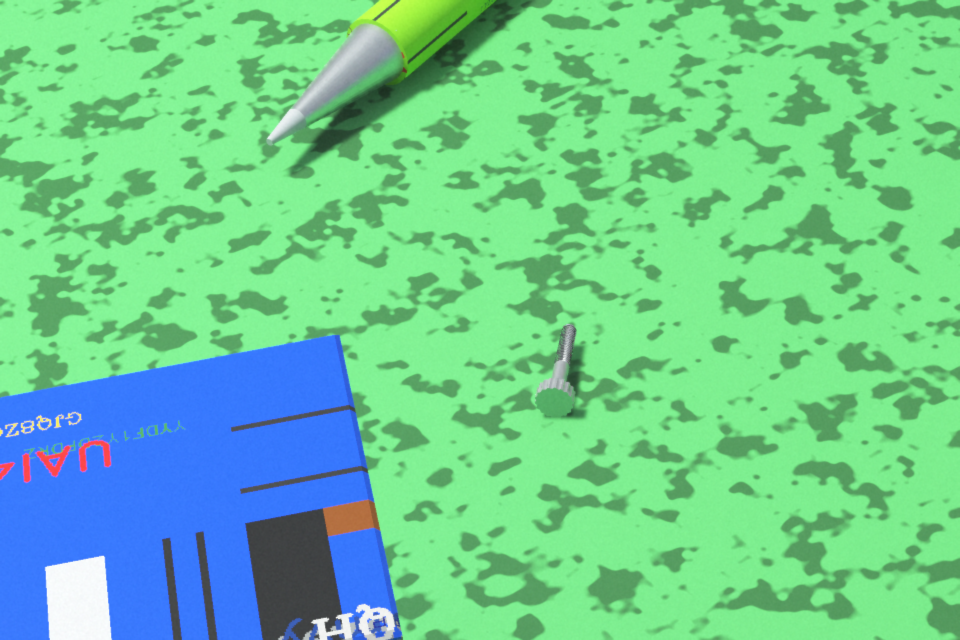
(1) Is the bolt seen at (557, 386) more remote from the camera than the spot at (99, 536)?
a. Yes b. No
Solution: a
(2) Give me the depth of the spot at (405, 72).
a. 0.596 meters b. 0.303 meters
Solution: a
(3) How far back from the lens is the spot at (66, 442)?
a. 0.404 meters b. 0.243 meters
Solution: a
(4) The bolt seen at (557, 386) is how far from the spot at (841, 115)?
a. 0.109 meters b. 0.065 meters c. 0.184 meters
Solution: a
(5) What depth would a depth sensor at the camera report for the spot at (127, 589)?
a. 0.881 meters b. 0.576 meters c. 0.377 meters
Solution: c
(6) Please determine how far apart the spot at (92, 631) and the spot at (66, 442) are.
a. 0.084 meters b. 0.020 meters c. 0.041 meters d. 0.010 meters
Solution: c
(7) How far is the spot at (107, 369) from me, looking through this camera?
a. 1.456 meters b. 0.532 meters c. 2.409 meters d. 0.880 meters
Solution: b
